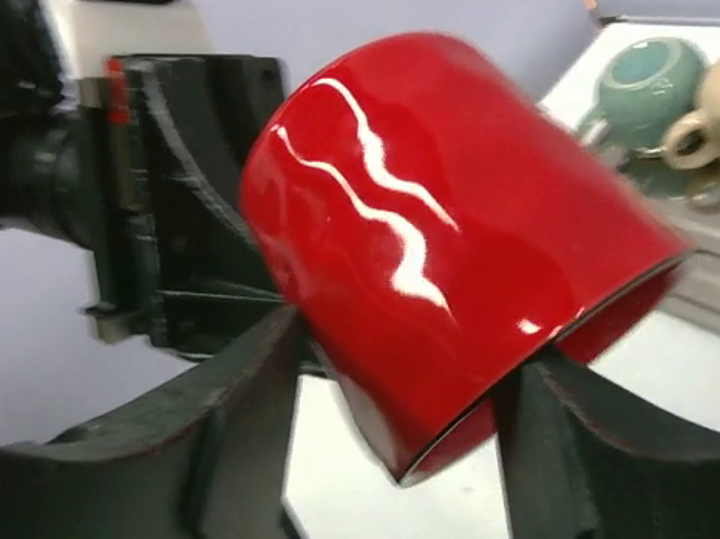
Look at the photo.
the spot at (549, 82) further from lens than the spot at (411, 326)
Yes or no?
Answer: yes
the spot at (263, 301) further from lens than the spot at (309, 479)
Yes or no?
Answer: no
the spot at (340, 101) further from lens than the spot at (206, 510)
Yes or no?
Answer: yes
Please give distance of the spot at (209, 105) from the spot at (549, 82). A rough figure will do.
Answer: 0.71 m
i need the depth for the spot at (209, 105)
A rough figure will do.
Answer: 0.19 m
Quick check: how far is the spot at (340, 101) from the spot at (206, 510)? A rough figure will do.
Answer: 0.08 m
